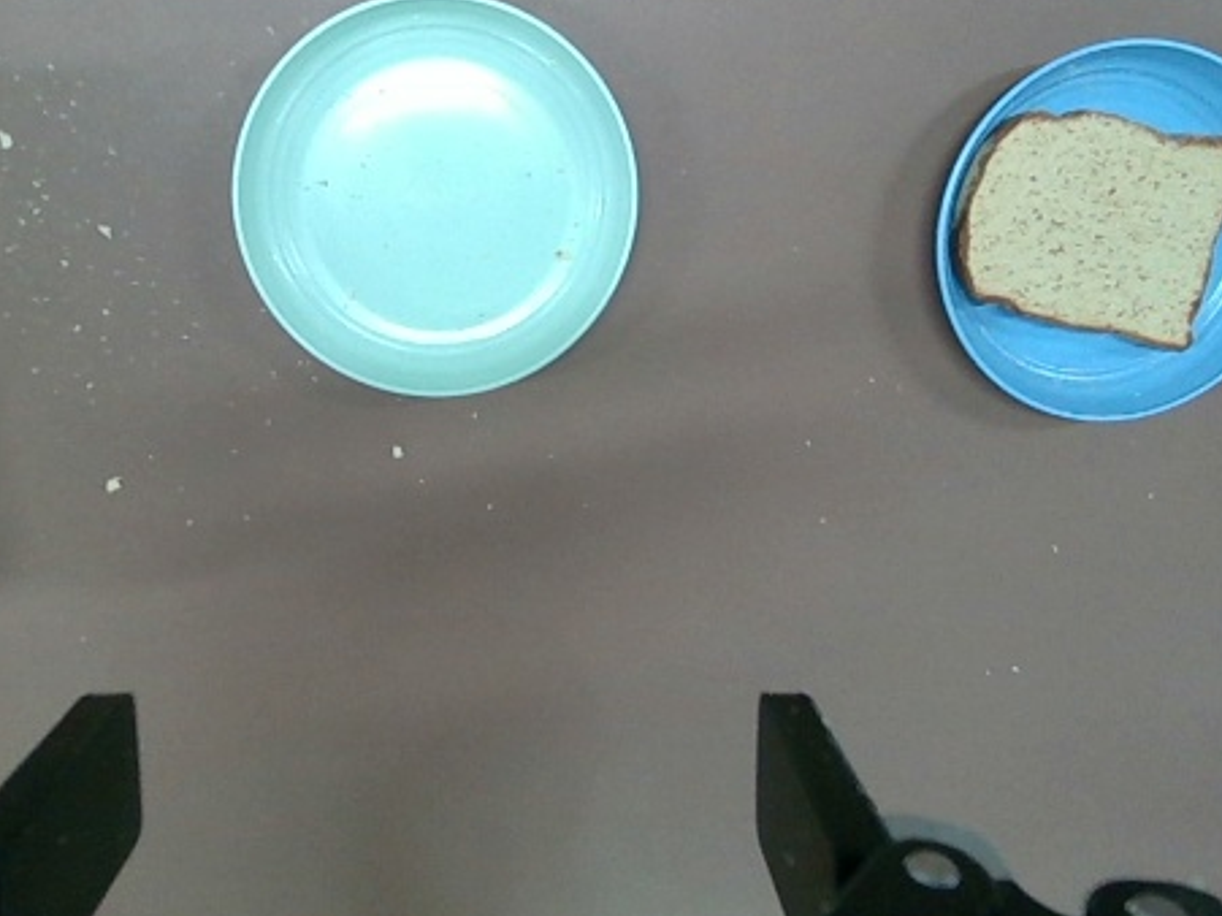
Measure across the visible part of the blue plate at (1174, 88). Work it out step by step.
True span ~ 19.7 cm
Opposite edges: (1121, 42), (1121, 418)
Apparent span = 418 - 42 = 376 px
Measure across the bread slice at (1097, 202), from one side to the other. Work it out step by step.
True span ~ 10.7 cm
Opposite edges: (1070, 323), (1117, 117)
Apparent span = sqrt((1117 - 1070)**2 + (323 - 117)**2) = 211 px
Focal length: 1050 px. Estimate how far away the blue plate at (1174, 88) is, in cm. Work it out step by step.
Distance from the camera = focal length * true span / apparent span = 1050 * 19.7 / 376 = 55.0 cm
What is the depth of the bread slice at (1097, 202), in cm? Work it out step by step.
Distance from the camera = focal length * true span / apparent span = 1050 * 10.7 / 211 = 53.2 cm
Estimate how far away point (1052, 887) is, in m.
0.628
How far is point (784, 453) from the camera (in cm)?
57.2
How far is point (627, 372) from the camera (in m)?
0.559
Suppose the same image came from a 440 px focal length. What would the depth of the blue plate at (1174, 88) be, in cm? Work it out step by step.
Distance from the camera = focal length * true span / apparent span = 440 * 19.7 / 376 = 23.1 cm
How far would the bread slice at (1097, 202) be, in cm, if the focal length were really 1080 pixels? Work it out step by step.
Distance from the camera = focal length * true span / apparent span = 1080 * 10.7 / 211 = 54.8 cm
